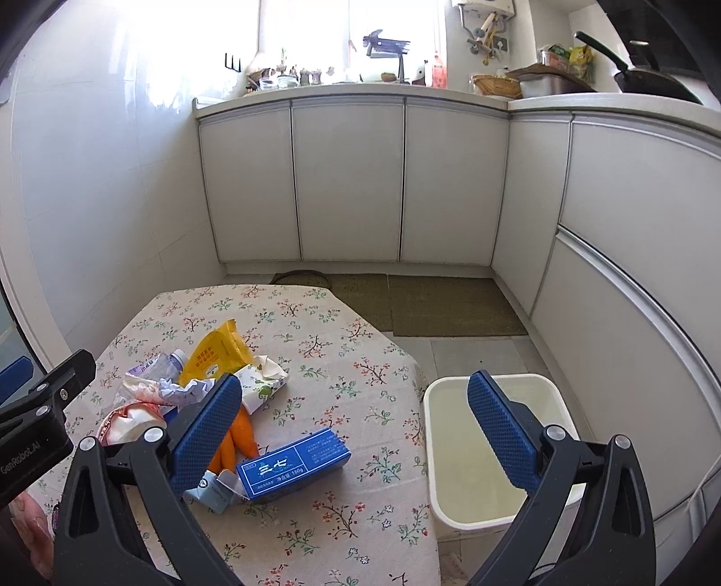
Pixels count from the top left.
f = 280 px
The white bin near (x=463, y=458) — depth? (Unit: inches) 12.9 inches.
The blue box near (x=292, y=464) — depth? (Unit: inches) 8.9 inches.
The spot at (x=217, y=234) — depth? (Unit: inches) 43.0 inches.
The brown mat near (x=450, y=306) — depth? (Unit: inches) 38.9 inches.
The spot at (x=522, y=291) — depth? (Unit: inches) 32.5 inches.
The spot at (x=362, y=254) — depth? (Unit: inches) 43.9 inches.
